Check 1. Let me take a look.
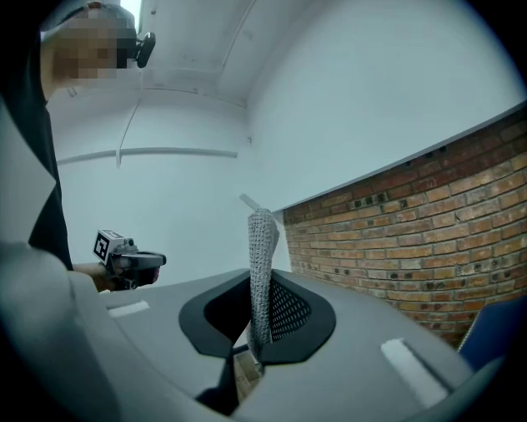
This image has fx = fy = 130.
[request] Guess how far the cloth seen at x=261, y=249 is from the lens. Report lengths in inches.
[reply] 3.3 inches
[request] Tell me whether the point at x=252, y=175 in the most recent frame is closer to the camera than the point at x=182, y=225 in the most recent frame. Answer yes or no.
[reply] no
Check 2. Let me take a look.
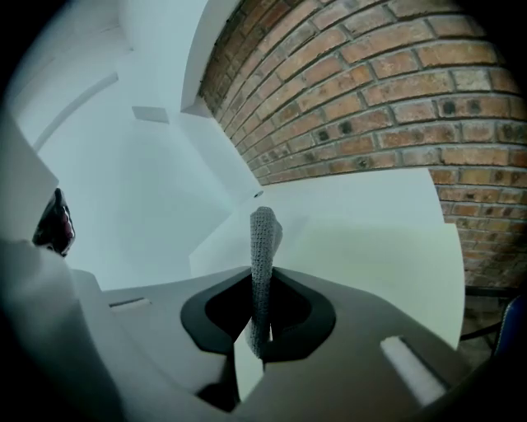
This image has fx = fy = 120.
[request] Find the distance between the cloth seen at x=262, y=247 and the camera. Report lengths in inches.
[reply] 3.3 inches
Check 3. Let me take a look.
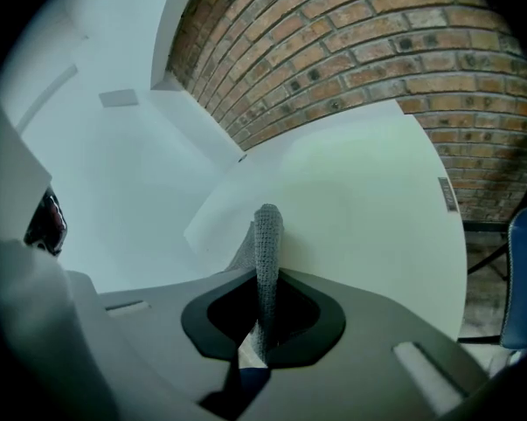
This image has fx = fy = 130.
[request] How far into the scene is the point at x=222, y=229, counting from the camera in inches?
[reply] 15.4 inches
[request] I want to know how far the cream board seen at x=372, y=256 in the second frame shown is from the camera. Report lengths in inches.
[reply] 6.7 inches
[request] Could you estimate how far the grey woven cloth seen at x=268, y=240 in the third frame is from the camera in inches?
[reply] 3.4 inches
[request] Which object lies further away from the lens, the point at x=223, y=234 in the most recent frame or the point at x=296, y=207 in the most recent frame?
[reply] the point at x=223, y=234 in the most recent frame
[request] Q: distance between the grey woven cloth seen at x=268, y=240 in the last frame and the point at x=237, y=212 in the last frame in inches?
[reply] 12.6 inches
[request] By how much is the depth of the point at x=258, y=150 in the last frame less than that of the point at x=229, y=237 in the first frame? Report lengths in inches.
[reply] 19.1 inches
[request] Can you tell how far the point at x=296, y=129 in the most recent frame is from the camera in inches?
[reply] 19.1 inches
